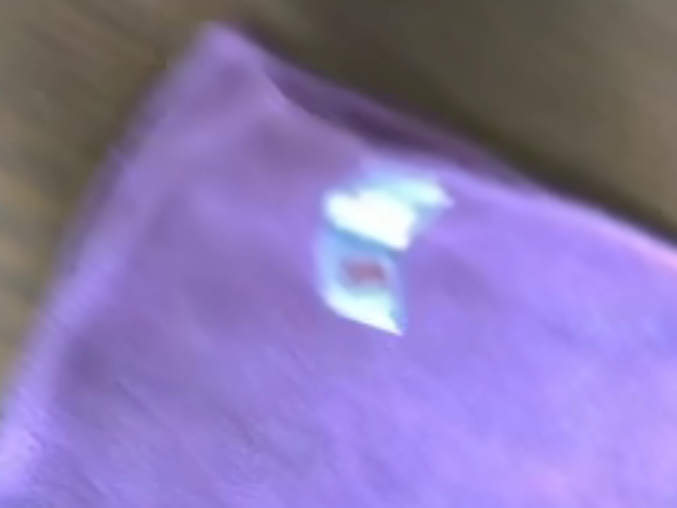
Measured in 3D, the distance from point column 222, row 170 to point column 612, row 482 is 13.5 cm.
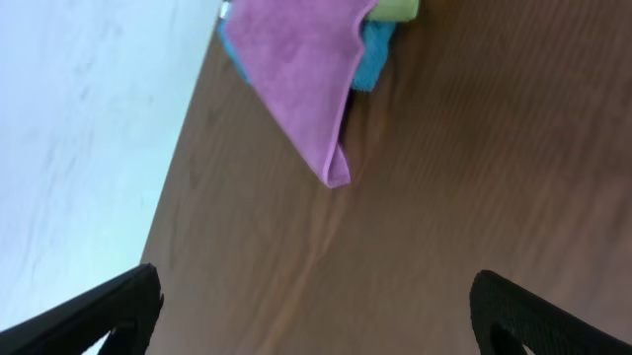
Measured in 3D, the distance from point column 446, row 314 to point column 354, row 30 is 22.2 cm.
